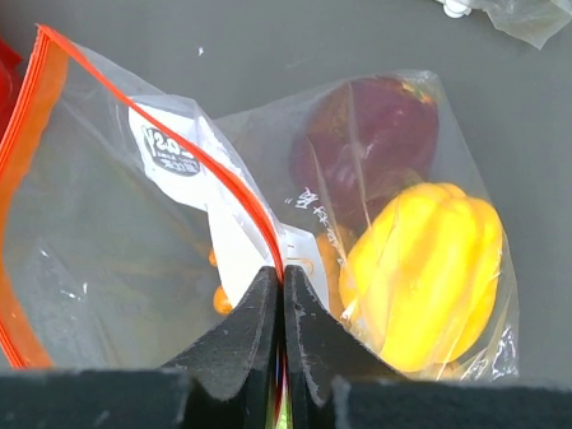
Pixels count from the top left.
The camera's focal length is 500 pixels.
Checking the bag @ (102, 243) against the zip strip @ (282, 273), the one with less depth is the zip strip.
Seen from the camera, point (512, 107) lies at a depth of 32.5 cm.
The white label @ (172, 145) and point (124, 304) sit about 18.5 cm from each other.
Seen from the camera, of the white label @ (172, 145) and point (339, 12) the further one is point (339, 12).
